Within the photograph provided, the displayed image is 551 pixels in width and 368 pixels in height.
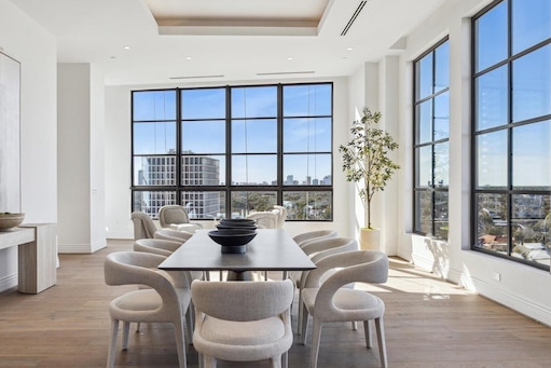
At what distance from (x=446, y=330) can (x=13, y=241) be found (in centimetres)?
444

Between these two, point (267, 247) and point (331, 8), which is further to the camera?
point (331, 8)

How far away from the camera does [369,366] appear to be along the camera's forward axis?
2954 millimetres

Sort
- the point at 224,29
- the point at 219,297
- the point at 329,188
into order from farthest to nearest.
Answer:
the point at 329,188 > the point at 224,29 > the point at 219,297

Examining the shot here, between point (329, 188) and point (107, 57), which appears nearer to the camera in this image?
point (107, 57)

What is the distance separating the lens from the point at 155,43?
637 centimetres

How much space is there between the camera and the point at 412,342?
3.42 metres

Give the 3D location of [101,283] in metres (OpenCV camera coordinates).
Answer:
(-2.27, 1.30, 5.22)

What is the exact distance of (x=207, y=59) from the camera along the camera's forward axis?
7302 millimetres

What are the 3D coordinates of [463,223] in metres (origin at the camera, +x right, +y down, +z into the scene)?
(2.37, 0.51, 5.34)

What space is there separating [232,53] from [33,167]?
142 inches

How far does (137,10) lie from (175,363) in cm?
429

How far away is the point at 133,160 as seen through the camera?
949 cm

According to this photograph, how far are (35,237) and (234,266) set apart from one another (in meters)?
3.26

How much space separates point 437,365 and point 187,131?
756 cm

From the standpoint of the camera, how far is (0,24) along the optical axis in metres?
4.73

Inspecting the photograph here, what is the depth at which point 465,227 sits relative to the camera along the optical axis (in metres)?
5.34

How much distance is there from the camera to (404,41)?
22.6 ft

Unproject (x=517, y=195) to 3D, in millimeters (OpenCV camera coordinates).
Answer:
(2589, 126, 4549)

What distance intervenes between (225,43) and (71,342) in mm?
4820

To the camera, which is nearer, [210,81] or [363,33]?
[363,33]

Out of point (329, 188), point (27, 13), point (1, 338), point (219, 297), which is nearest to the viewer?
point (219, 297)

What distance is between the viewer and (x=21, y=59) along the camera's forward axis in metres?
5.18
